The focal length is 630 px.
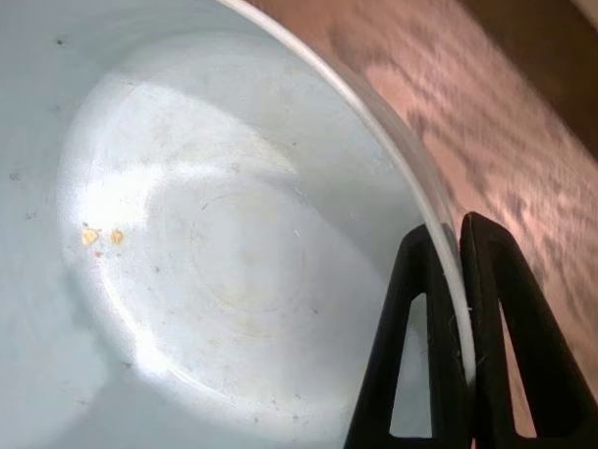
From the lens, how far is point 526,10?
0.651 m

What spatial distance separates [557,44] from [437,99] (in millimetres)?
137

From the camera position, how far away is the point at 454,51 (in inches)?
26.19

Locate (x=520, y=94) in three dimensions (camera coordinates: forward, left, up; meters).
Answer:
(0.650, -0.233, 0.136)

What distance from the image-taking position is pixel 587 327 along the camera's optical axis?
62.1 centimetres

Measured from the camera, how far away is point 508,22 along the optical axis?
25.75 inches

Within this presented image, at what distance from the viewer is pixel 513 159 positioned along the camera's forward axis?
64.8 centimetres

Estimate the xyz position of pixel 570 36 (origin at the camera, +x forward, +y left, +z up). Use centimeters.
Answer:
(64.0, -28.3, 19.6)

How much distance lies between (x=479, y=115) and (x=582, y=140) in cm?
11.1

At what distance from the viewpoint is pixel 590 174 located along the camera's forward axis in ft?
2.072

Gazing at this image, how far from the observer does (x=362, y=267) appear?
14.7 cm

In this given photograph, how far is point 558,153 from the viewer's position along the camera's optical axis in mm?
640

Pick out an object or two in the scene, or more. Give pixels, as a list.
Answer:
- dish (118, 250)
